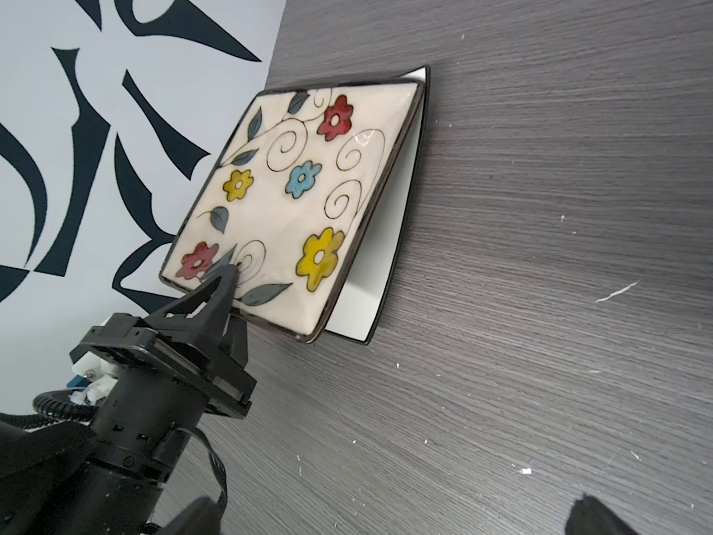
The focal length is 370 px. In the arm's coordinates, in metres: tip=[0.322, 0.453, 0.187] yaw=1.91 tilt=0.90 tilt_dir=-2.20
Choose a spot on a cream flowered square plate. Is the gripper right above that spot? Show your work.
Cream flowered square plate: pixel (279, 214)
Going straight down, the gripper lands at: (551, 446)
Offset right in the image ~ -0.190 m
Offset up in the image ~ 0.172 m
Image right, in the arm's axes = (cos(yaw), sin(yaw)) = (cos(1.91), sin(1.91)) = (-0.333, 0.943)
Image up, in the arm's axes = (-sin(yaw), cos(yaw)) = (-0.943, -0.333)
Move = offset right * image right + offset up * image up = -0.190 * (-0.333, 0.943) + 0.172 * (-0.943, -0.333) = (-0.099, -0.236) m
Goal = tip + move = (0.322, 0.453) + (-0.099, -0.236) = (0.223, 0.217) m
Length of the move = sqrt((-0.099)**2 + (-0.236)**2) = 0.256 m
Lined up (within 0.02 m)? 0.256 >= 0.02, so no
